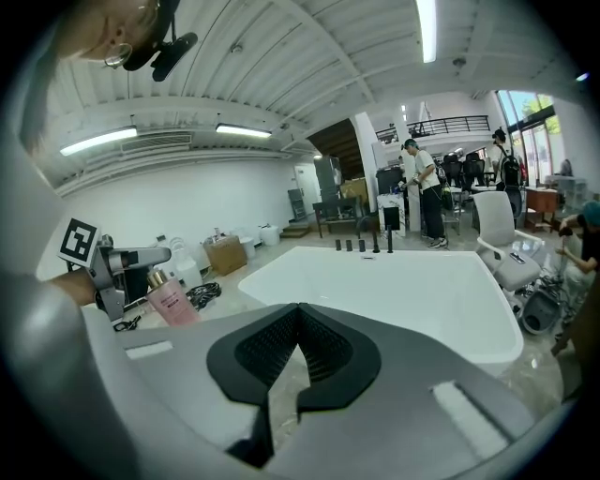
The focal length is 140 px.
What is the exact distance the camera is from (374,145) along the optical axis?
10.902 feet

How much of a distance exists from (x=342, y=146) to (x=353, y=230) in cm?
243.2

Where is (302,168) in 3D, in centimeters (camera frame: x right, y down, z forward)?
(4.6, -260.9, 522.1)

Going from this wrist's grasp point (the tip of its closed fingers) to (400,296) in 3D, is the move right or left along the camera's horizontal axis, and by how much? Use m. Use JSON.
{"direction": "right", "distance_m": 0.700}

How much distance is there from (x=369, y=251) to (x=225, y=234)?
306.0cm

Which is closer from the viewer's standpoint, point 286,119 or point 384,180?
point 286,119

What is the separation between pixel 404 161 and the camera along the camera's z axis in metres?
2.10

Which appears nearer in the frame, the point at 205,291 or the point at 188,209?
the point at 205,291

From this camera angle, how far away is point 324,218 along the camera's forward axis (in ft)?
12.11

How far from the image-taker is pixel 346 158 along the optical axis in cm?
395.5

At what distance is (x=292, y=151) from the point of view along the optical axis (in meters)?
3.96

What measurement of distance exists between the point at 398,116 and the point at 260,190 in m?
3.72

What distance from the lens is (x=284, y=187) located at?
14.914 feet

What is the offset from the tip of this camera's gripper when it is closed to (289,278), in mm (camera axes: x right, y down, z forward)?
(-98, 332, 1110)

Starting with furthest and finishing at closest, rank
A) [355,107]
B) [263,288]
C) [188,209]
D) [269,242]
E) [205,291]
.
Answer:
[269,242] → [188,209] → [355,107] → [205,291] → [263,288]

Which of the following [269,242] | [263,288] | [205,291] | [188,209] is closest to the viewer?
[263,288]

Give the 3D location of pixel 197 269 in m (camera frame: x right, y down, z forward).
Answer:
(-1.872, 0.619, 2.191)

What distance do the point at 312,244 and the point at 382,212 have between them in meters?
1.56

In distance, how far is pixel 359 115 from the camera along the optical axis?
108.39 inches

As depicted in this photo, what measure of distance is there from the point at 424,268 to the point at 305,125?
144.03 inches

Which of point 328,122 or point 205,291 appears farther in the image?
point 328,122

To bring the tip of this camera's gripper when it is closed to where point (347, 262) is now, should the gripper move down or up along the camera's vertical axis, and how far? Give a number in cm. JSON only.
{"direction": "down", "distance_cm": 15.3}

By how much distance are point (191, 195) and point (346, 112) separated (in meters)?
3.68

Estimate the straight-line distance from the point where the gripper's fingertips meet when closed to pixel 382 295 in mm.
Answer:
1075

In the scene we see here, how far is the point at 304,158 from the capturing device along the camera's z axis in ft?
17.37

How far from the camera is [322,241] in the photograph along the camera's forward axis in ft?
10.20

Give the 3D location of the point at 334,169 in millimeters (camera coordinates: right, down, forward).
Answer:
(824, -1649, 3308)
